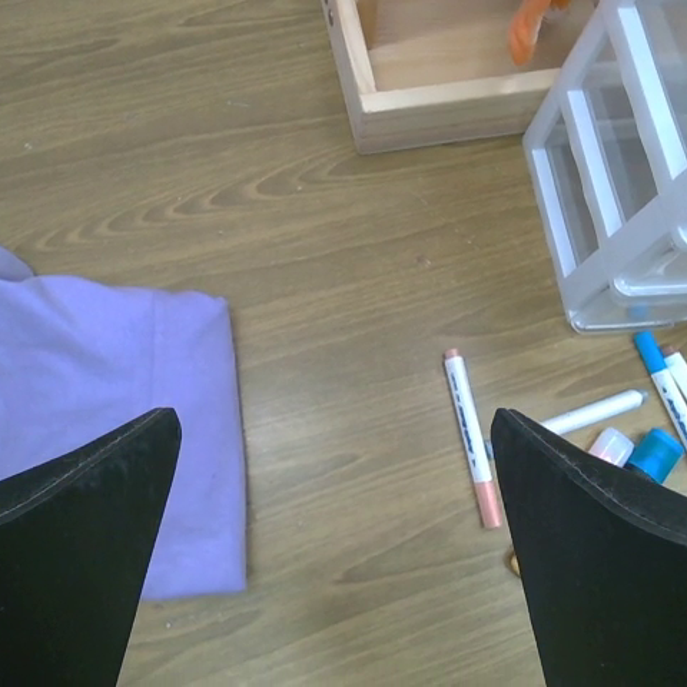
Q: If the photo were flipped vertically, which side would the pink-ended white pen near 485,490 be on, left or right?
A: right
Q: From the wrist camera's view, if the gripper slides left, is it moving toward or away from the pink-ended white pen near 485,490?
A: away from
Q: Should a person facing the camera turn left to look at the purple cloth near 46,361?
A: no
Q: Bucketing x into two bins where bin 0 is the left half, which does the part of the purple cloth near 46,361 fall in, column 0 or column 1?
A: column 0
